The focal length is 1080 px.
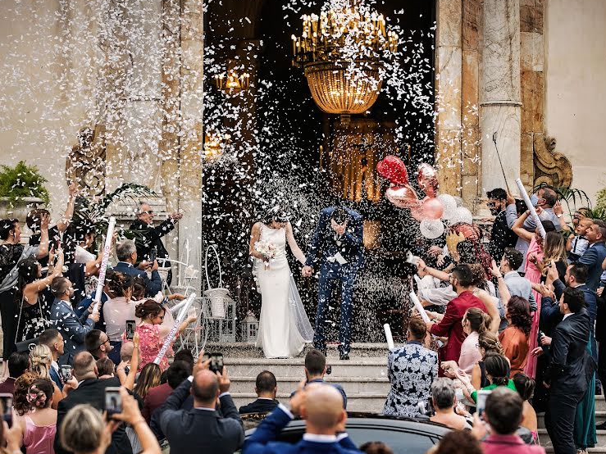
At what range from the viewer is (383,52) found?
1663 cm

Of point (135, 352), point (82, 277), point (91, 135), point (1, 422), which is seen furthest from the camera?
point (91, 135)

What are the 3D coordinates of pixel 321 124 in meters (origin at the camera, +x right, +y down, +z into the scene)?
(0.33, -1.91, 19.96)

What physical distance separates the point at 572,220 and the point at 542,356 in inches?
185

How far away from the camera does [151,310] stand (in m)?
8.65

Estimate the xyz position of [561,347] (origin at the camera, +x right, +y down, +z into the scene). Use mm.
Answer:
(2045, 951, 8534)

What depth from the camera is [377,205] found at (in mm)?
18957

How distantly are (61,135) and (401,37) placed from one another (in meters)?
7.00

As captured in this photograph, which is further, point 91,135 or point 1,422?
point 91,135

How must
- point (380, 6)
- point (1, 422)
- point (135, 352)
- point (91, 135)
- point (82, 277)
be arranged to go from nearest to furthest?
1. point (1, 422)
2. point (135, 352)
3. point (82, 277)
4. point (91, 135)
5. point (380, 6)

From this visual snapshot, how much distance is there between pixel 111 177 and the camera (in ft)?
44.2

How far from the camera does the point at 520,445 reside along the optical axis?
489 centimetres

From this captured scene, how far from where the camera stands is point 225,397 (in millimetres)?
5880

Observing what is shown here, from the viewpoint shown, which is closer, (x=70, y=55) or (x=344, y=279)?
(x=344, y=279)

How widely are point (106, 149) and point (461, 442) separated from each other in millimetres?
10066

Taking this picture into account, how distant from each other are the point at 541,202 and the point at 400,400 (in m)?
4.07

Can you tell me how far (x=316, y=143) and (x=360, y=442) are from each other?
14.1 metres

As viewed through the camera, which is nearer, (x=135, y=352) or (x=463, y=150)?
(x=135, y=352)

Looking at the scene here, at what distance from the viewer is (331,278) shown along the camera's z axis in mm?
11274

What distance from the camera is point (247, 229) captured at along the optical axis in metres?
19.7

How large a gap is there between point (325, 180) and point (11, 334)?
32.4 feet

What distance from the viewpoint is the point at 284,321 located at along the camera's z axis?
11.7 m

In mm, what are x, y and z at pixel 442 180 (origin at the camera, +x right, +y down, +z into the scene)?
(1830, -608, 14152)
